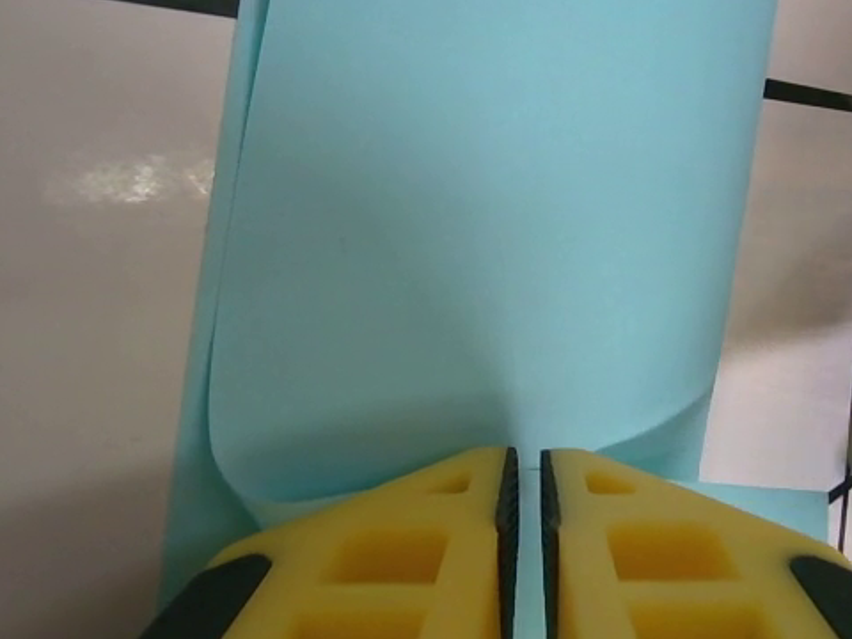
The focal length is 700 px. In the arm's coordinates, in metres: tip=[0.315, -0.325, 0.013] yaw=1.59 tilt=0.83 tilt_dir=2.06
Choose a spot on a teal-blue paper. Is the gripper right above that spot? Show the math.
Teal-blue paper: at (476, 212)
Going straight down, the gripper lands at: (499, 465)
Error right in the image ~ -0.004 m
Error up in the image ~ 0.036 m
Image right, in the arm's axes = (cos(yaw), sin(yaw)) = (cos(1.59), sin(1.59)) = (-0.019, 1.000)
Image up, in the arm's axes = (-sin(yaw), cos(yaw)) = (-1.000, -0.019)
Move = error right * image right + error up * image up = -0.004 * (-0.019, 1.000) + 0.036 * (-1.000, -0.019) = (-0.036, -0.005) m
New position = tip + move = (0.315, -0.325) + (-0.036, -0.005) = (0.279, -0.330) m
Distance to move = sqrt((-0.036)**2 + (-0.005)**2) = 0.036 m
Lined up (within 0.02 m)? 0.036 >= 0.02, so no
